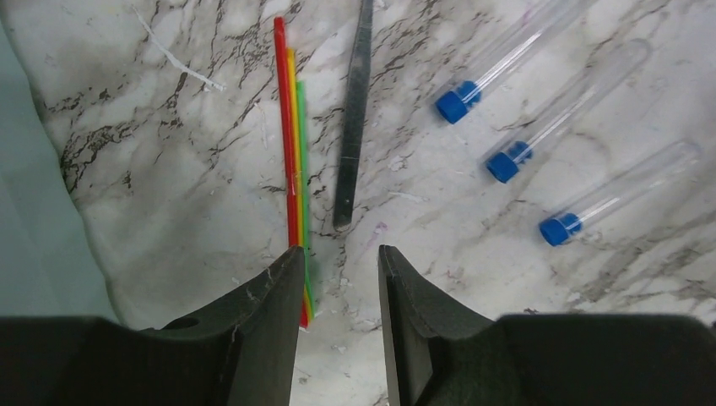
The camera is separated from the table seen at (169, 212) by 0.17 m.
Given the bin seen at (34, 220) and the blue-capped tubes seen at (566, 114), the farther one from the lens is the blue-capped tubes.
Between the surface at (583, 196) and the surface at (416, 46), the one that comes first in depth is the surface at (416, 46).
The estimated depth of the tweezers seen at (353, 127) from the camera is 0.16 m.
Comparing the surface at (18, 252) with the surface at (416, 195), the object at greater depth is the surface at (416, 195).
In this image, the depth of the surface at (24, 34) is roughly 0.14 m.
